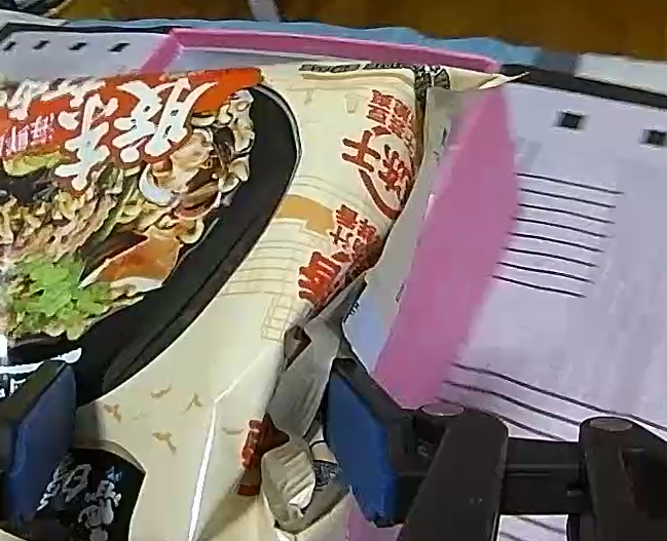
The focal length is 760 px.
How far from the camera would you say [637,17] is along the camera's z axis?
1087 millimetres

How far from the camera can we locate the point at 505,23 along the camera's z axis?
3.769ft

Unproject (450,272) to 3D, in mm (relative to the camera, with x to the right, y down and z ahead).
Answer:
(52, 1, 338)

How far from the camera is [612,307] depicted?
36.3 cm

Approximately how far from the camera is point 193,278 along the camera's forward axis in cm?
13.2

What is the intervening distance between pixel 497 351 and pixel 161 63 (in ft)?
0.797

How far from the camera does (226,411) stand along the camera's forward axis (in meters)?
0.122

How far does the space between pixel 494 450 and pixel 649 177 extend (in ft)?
1.157

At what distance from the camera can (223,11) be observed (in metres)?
1.355

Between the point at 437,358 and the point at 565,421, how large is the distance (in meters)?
0.067

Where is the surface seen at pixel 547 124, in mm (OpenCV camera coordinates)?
(130, -84, 444)

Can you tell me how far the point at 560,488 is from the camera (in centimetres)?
8.8

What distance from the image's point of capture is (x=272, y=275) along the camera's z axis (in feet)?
0.422

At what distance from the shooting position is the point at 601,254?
382mm

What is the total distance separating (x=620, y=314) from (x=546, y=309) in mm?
38

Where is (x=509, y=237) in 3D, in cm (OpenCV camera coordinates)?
(9.5, -1.6, 40.7)
